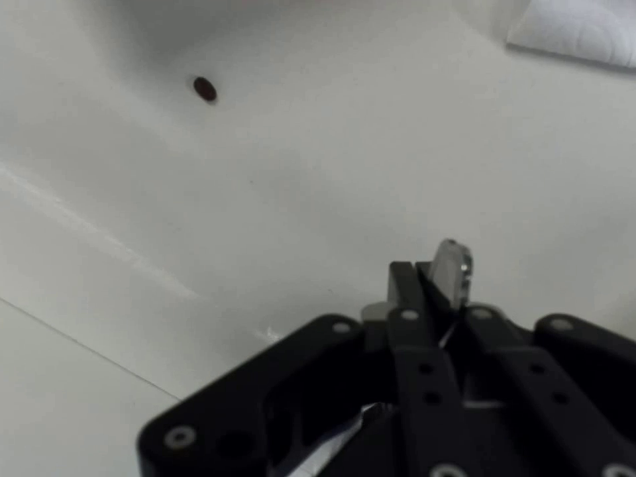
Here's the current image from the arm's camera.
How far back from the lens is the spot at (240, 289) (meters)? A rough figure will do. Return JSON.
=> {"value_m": 0.29}
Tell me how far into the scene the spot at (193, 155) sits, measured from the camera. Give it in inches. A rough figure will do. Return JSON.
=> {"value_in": 10}
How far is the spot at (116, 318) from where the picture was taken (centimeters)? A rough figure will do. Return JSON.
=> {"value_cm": 31}
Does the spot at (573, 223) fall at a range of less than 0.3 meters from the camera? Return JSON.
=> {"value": true}
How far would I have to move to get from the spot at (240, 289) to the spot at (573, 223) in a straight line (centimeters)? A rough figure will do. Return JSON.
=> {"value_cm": 18}
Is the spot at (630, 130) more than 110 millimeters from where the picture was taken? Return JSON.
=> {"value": true}
